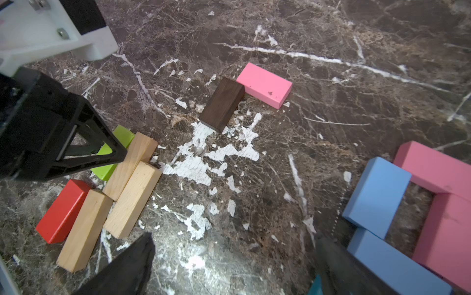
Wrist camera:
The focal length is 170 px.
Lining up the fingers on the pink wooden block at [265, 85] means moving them four centimetres right and six centimetres up.
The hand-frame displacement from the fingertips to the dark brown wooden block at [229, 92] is one centimetre left, five centimetres up and fourteen centimetres forward.
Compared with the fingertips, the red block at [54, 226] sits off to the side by twenty centimetres left.
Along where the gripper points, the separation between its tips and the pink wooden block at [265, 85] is fourteen centimetres.
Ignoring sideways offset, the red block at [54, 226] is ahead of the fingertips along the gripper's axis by seven centimetres.
